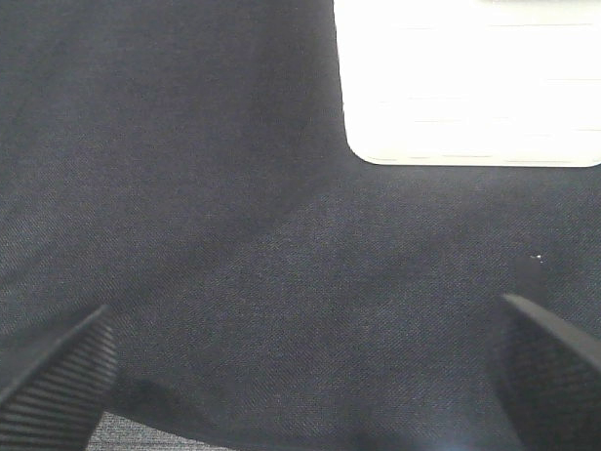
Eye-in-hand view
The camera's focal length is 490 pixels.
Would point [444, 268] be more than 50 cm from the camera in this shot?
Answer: No
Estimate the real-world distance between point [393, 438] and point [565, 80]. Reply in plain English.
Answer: Looks like 25.7 cm.
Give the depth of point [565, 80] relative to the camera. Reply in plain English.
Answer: Around 32.5 cm.
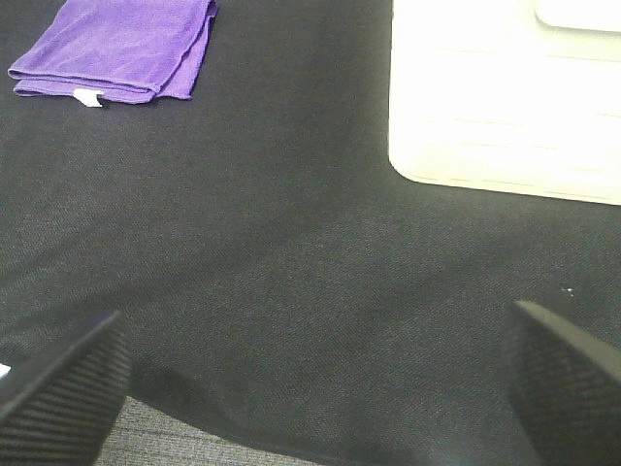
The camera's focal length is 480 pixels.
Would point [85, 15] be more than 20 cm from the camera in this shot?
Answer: Yes
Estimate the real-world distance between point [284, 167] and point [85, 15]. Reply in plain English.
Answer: Looks like 32.2 cm.
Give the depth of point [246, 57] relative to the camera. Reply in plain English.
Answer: Around 52.4 cm.
